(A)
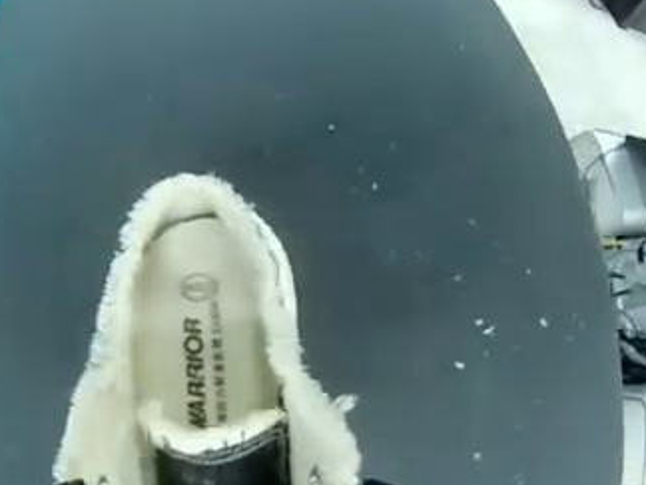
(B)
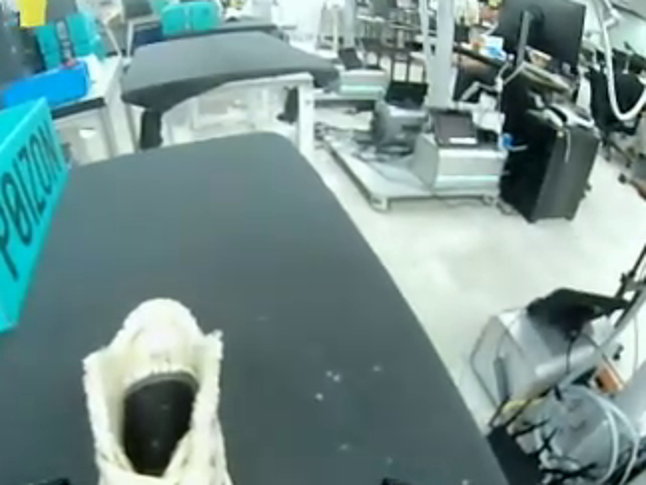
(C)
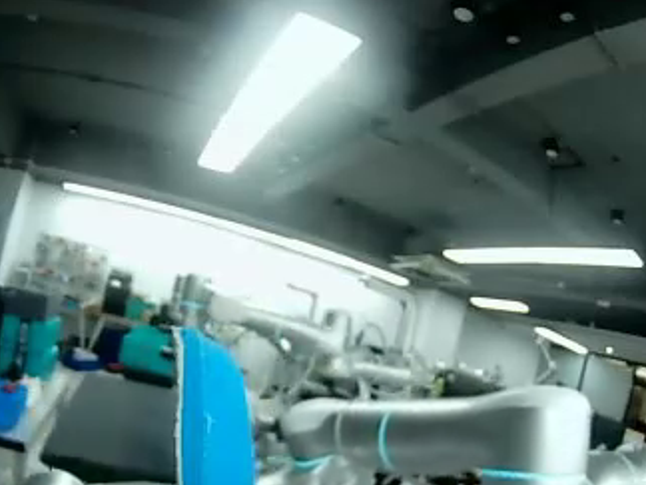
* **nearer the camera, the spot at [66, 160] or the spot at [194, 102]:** The spot at [194, 102].
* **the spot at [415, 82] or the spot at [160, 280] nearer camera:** The spot at [415, 82].
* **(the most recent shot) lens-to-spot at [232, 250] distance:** 5118mm.
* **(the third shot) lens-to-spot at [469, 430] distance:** 399mm.
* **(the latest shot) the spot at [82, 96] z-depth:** 3459mm.
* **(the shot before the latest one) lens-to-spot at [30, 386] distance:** 301mm.
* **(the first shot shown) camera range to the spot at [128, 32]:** 247mm.
